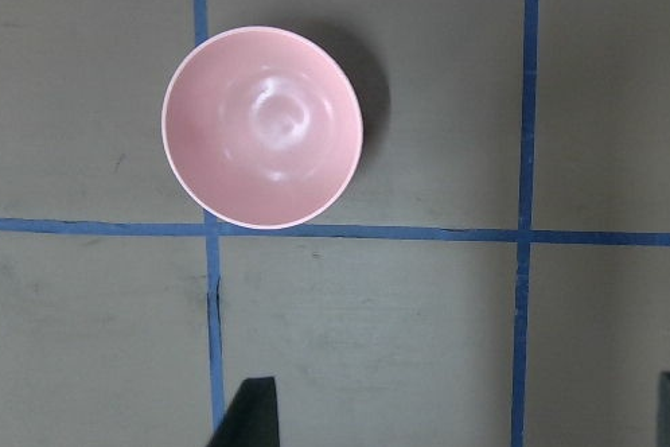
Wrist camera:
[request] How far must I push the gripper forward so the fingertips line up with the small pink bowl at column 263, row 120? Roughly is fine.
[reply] Around 31 centimeters to go.
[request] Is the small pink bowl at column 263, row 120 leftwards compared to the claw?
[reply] Yes
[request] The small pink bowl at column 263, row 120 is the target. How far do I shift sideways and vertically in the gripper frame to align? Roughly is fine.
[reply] Shift 13 centimeters to the left and 6 centimeters up.
